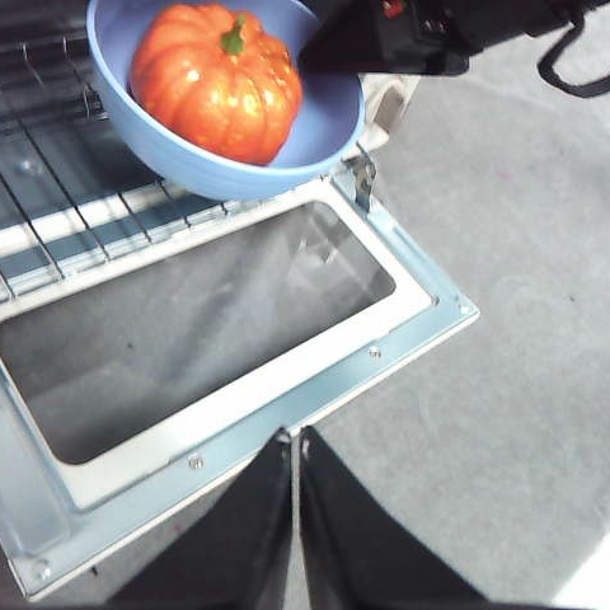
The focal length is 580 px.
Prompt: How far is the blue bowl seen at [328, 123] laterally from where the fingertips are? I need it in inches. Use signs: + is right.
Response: +0.7

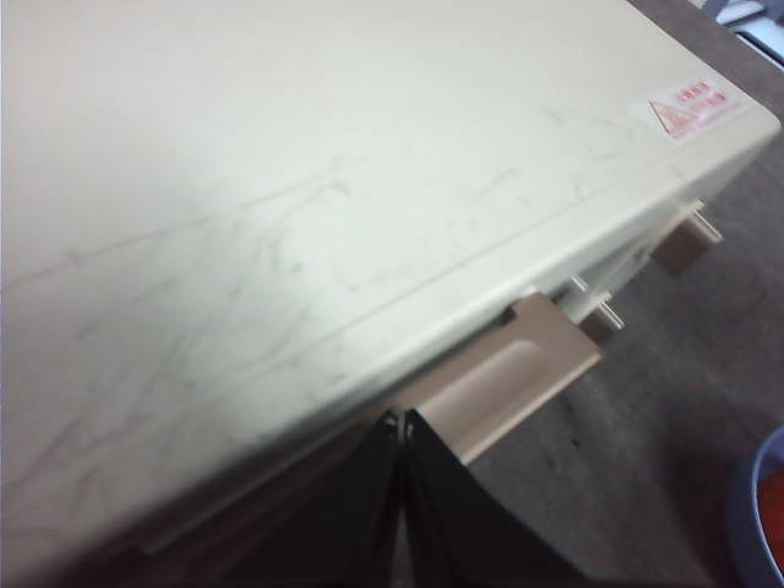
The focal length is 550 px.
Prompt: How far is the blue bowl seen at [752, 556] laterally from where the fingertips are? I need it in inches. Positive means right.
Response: +7.5

